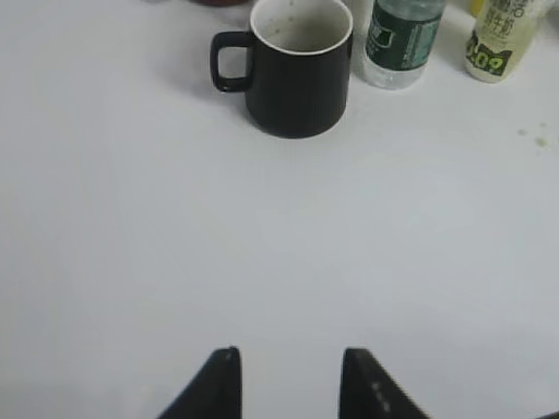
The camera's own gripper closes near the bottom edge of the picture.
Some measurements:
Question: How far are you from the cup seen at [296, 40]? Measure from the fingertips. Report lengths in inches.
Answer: ~15.4 in.

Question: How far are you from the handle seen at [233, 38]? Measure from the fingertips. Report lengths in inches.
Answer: ~14.1 in.

